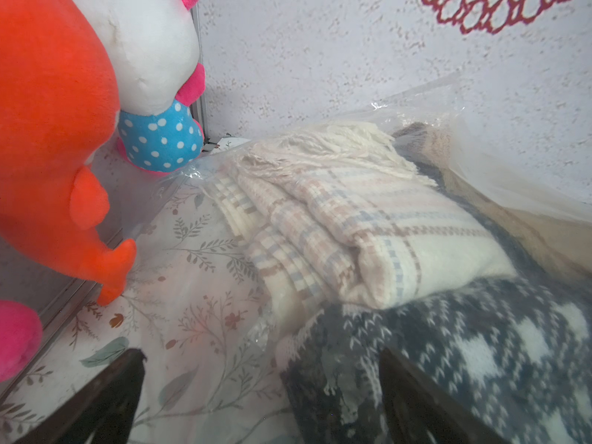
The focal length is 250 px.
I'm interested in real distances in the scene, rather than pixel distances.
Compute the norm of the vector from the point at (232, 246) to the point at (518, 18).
Just about 40.8 centimeters.
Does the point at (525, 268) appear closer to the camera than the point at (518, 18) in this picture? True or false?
True
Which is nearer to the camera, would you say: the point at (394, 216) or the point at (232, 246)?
The point at (394, 216) sits closer.
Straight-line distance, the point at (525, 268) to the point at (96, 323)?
Approximately 31.8 centimeters.
